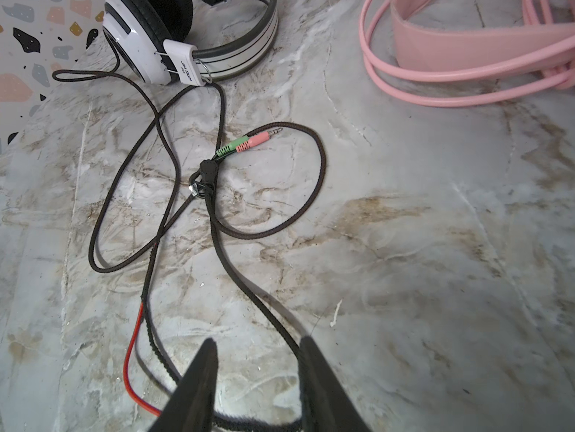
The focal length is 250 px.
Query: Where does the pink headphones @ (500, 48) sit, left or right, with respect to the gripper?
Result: right
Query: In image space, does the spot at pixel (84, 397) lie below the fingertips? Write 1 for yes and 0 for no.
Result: 1
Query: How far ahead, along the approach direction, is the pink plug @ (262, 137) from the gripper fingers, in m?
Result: 0.184 m
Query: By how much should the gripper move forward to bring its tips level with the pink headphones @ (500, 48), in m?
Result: 0.118 m
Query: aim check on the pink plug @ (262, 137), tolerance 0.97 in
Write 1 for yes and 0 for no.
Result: 0
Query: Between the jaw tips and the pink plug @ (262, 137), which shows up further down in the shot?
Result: the jaw tips
